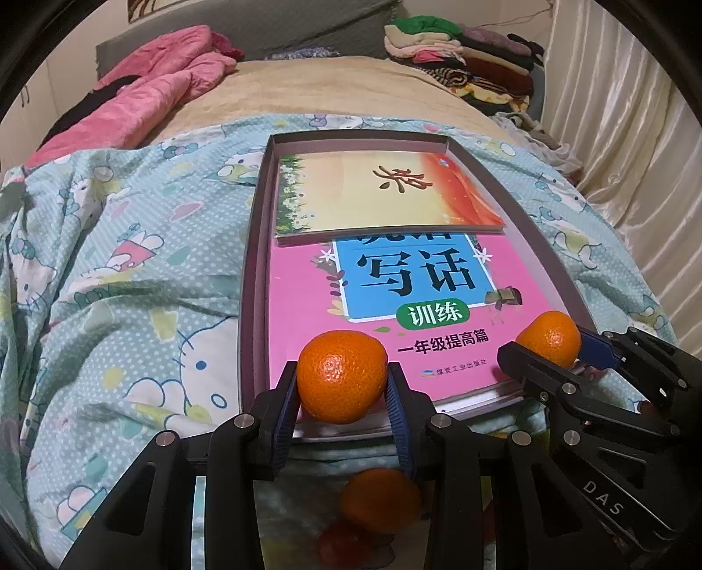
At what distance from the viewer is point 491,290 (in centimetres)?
18.1

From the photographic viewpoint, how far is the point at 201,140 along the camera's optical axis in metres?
0.296

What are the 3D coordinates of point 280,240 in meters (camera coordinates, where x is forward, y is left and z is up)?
(0.195, 0.049, 0.045)

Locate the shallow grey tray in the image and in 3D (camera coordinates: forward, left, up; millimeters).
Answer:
(252, 280), at (152, 55, 12)

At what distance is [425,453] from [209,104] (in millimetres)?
725

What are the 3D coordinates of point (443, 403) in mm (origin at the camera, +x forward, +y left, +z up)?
(135, -54, -57)

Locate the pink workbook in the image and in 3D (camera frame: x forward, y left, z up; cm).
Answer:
[395, 316], at (16.7, -3.1, -1.0)

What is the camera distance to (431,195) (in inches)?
8.98

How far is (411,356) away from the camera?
0.151 m

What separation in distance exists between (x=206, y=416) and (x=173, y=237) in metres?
0.149

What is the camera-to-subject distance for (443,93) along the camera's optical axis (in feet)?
1.968

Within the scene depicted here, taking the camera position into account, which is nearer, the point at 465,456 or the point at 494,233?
the point at 465,456

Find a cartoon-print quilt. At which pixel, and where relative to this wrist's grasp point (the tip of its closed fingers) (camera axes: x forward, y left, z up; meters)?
(131, 272), offset (0.023, 0.158, 0.055)

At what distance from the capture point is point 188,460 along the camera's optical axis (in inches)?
2.43

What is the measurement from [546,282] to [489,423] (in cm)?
13.1

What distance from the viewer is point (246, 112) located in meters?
0.387

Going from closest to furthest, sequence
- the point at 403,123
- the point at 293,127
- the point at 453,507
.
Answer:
the point at 453,507 → the point at 293,127 → the point at 403,123

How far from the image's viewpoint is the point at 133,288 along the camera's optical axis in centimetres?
15.1

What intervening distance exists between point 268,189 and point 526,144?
1.321 metres

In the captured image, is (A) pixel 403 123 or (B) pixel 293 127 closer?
(B) pixel 293 127
